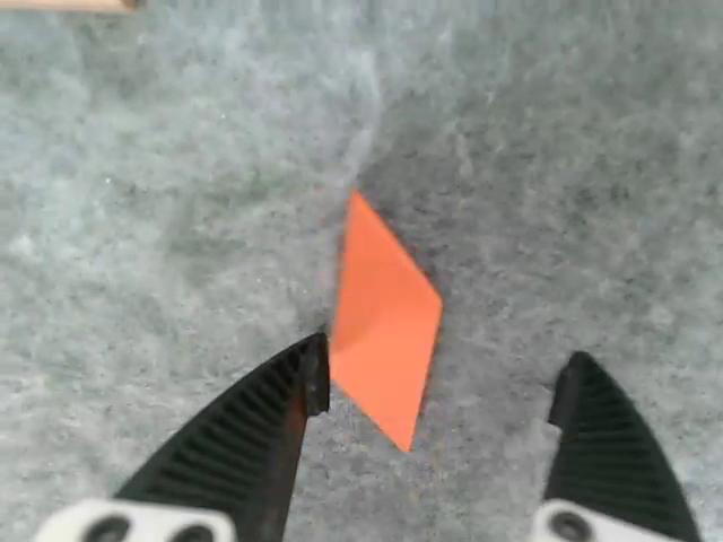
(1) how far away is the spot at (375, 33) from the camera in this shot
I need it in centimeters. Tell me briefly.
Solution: The spot at (375, 33) sits 11.2cm from the camera.
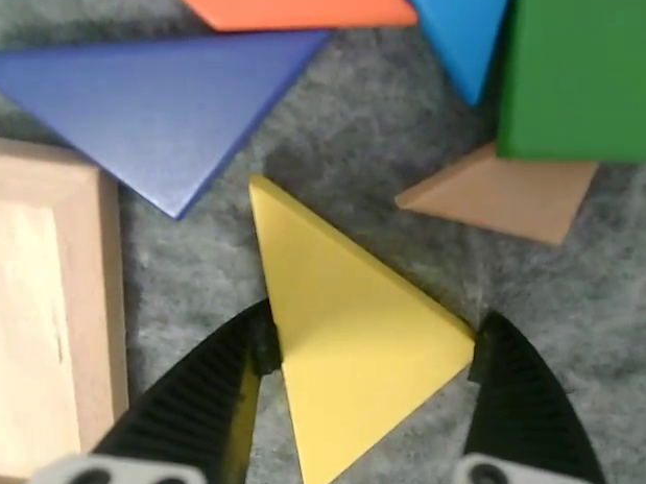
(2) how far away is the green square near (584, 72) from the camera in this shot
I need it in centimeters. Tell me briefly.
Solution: The green square near (584, 72) sits 7.7cm from the camera.
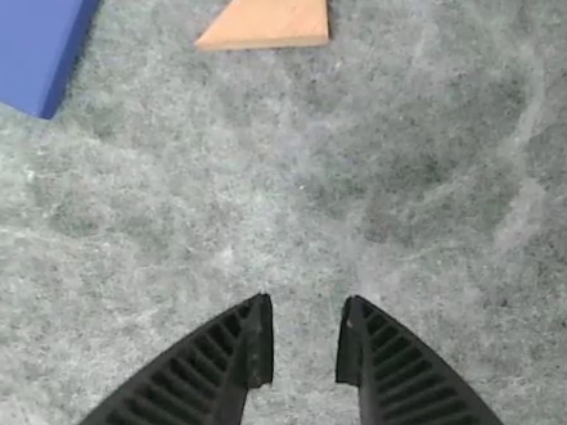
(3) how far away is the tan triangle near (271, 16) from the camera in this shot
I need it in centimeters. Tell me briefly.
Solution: The tan triangle near (271, 16) sits 15.1cm from the camera.
